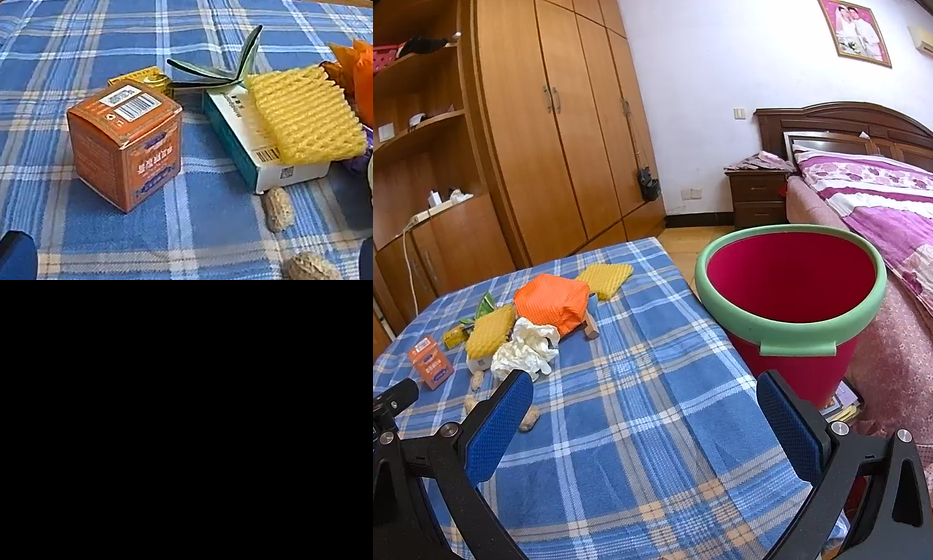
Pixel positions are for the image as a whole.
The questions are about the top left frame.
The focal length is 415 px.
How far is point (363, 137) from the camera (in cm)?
21.8
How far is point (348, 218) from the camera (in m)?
0.215
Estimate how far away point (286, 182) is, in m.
0.230
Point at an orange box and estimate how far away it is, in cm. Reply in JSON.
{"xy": [125, 148], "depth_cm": 18.9}
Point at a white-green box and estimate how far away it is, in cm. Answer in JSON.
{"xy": [258, 146], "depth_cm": 23.2}
